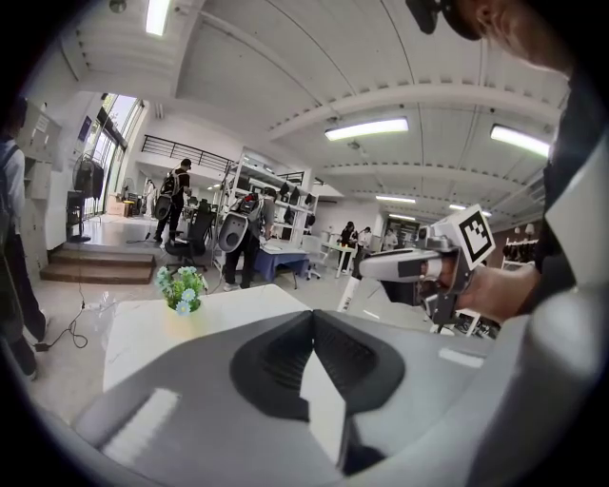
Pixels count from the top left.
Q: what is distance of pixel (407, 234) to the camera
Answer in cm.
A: 493.7 cm.
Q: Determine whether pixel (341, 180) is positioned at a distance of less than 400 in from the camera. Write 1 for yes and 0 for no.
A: 1
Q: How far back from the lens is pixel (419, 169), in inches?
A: 94.2 in.
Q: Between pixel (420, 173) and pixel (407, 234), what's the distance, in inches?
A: 124.7 in.
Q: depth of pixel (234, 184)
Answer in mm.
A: 1909 mm.
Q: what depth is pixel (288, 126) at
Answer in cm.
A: 214.1 cm.
